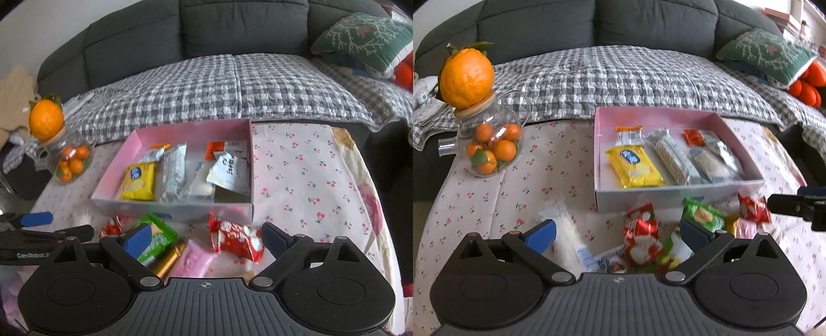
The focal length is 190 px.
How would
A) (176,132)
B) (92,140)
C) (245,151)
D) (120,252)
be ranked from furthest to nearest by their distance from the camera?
(92,140) → (176,132) → (245,151) → (120,252)

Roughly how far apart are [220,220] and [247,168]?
0.332 ft

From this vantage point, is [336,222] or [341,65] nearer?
[336,222]

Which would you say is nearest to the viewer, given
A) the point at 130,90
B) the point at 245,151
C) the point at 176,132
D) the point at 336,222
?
the point at 336,222

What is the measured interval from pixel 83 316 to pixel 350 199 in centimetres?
31.9

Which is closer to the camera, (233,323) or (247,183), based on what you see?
(233,323)

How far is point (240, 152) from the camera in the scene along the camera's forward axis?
32.8cm

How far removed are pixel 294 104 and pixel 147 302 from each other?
0.417m

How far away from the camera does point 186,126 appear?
1.218 feet

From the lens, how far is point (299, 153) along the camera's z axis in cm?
31.5

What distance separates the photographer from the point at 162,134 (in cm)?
39.3

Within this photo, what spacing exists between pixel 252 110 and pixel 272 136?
0.067m

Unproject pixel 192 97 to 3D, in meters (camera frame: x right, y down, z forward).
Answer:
(-0.032, -0.184, 0.408)

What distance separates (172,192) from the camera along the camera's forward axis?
0.882ft

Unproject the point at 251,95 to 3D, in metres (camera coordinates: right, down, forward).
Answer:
(0.097, -0.178, 0.382)

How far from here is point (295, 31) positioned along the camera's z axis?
57.4cm

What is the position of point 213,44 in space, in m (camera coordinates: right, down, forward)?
(0.029, -0.554, 0.664)

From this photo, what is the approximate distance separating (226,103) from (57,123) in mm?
390

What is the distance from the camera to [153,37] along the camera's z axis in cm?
69.9

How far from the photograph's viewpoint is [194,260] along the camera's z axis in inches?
7.78

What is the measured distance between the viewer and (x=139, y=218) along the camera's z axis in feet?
0.921

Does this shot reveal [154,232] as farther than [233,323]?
Yes

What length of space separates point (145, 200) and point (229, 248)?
0.157m
